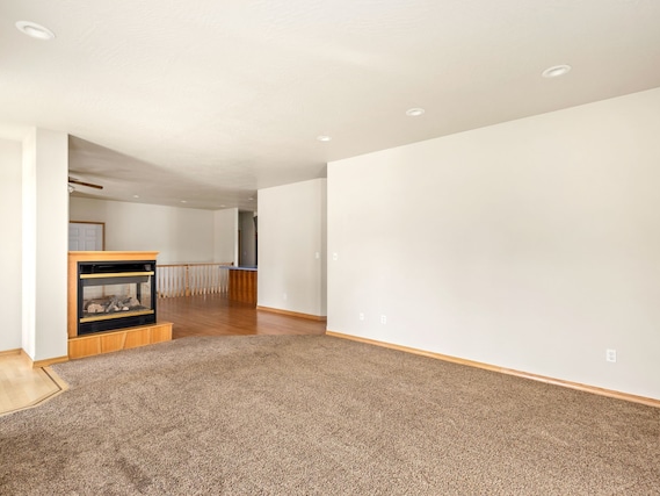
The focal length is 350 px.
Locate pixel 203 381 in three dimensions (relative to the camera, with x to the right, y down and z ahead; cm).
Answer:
(-120, 127, 330)

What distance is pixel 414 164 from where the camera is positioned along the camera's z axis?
4330 mm

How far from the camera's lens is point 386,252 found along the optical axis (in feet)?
15.1

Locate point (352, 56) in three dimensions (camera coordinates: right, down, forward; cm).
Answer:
(15, -133, 239)

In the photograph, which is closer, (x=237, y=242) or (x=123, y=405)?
(x=123, y=405)

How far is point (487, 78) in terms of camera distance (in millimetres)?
2702

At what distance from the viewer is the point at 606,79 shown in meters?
2.71

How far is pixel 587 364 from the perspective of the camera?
10.3 feet

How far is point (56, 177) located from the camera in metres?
3.86

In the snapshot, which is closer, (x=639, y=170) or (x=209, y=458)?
(x=209, y=458)

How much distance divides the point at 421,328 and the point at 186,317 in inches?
175

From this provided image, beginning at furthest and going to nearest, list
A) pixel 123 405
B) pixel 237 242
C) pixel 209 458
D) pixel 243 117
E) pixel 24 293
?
1. pixel 237 242
2. pixel 24 293
3. pixel 243 117
4. pixel 123 405
5. pixel 209 458

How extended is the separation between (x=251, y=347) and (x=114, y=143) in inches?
121

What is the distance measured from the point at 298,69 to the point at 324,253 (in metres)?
4.07

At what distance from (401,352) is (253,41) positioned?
3.65m

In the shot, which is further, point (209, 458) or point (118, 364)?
point (118, 364)

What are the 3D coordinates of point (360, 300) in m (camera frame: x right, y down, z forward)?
(0.43, 0.74, 4.92)

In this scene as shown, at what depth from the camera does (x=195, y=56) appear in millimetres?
2364

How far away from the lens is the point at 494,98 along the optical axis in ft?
10.0

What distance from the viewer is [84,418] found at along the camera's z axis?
257 centimetres

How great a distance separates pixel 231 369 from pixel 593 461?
3.05 meters

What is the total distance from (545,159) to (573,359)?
6.29 ft

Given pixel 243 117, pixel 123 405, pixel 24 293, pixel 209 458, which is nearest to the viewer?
pixel 209 458
